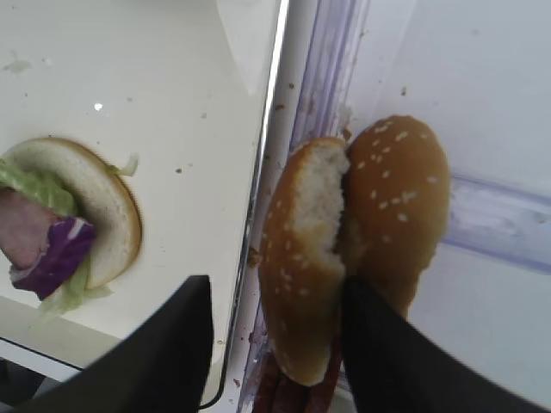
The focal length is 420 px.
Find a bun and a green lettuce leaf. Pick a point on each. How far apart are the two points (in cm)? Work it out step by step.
Bun: pixel (106, 204), depth: about 22.6 cm
Green lettuce leaf: pixel (43, 188), depth: about 21.1 cm
Gap across the image: about 2.6 cm
Depth gap = 22.6 - 21.1 = 1.5 cm
Total distance = sqrt(gap across the image^2 + depth gap^2) = sqrt(2.6^2 + 1.5^2) = 3.0 cm
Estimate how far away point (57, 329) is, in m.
0.284
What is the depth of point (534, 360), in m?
0.207
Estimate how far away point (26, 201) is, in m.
0.221
